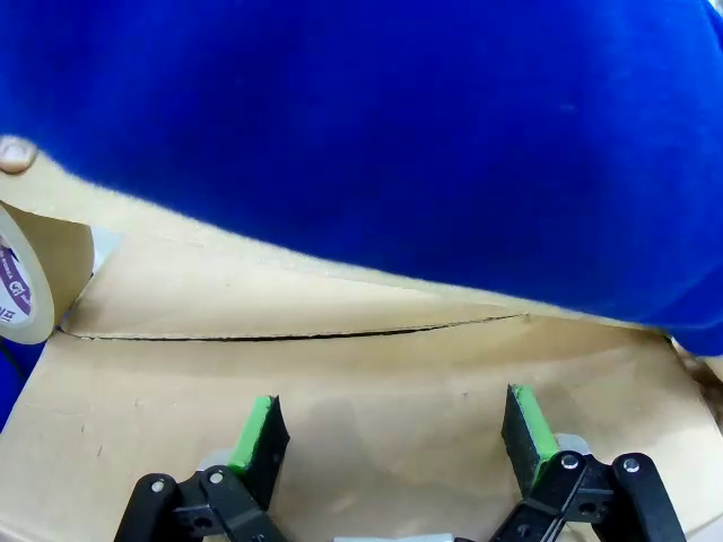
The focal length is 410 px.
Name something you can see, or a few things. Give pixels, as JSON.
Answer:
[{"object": "tape roll", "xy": [23, 282]}]

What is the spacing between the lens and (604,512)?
0.10 metres
